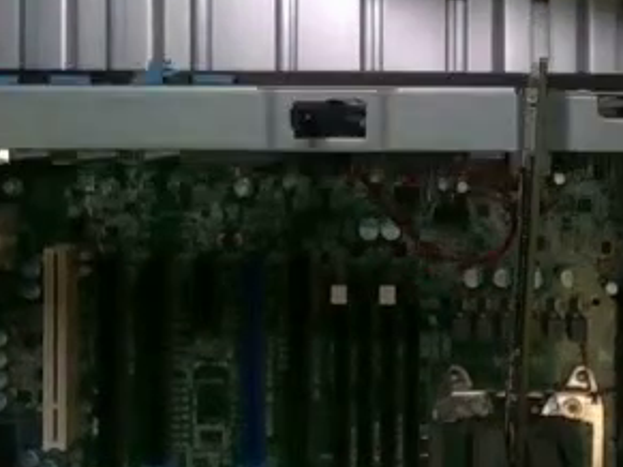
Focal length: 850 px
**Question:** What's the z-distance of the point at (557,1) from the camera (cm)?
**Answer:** 37.4 cm

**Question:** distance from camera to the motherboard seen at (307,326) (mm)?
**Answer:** 384 mm

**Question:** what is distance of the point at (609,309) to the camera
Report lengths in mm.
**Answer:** 367 mm

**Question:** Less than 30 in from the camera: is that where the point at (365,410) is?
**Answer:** yes

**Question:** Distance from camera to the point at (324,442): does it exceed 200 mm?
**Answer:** yes

